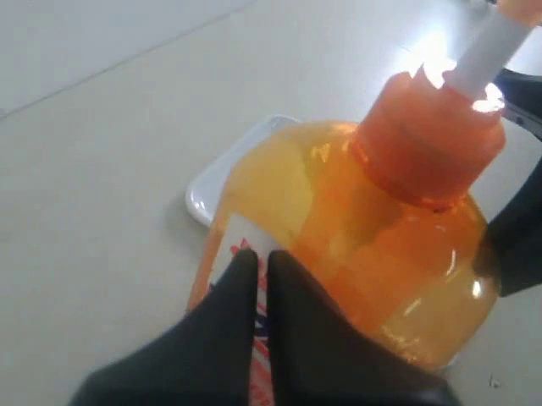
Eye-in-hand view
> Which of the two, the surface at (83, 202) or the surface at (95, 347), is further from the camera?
the surface at (83, 202)
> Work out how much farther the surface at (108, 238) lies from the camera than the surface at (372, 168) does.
20.8 centimeters
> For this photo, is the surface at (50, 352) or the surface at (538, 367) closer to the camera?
the surface at (50, 352)
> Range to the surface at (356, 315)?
11.5 centimeters
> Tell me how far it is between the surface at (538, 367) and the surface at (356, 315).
32.7 centimeters
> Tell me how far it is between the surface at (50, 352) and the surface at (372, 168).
24.4 centimeters
